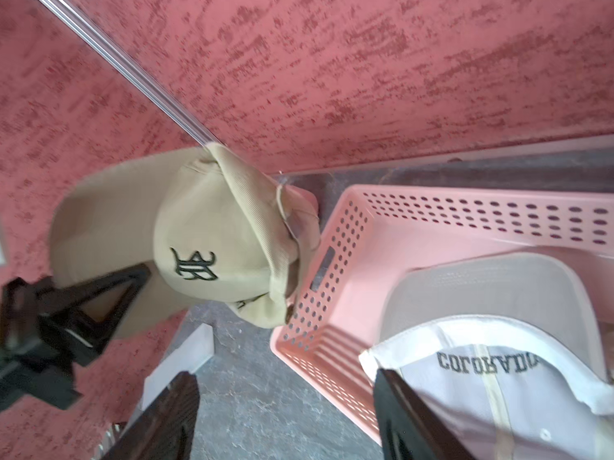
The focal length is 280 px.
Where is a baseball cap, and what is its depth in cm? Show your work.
Position in the image: (186, 211)
Opposite edges: (50, 247), (318, 230)
Size in pixels = sqrt((318 - 50)**2 + (247 - 230)**2) = 269 px
True size ~ 23.2 cm
Depth = focal length * true size / size in pixels = 280 * 23.2 / 269 = 24.1 cm
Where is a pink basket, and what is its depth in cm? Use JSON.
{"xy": [395, 230], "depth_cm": 42.8}
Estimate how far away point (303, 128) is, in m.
0.582
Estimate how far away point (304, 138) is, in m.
0.611
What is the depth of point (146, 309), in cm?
28.5
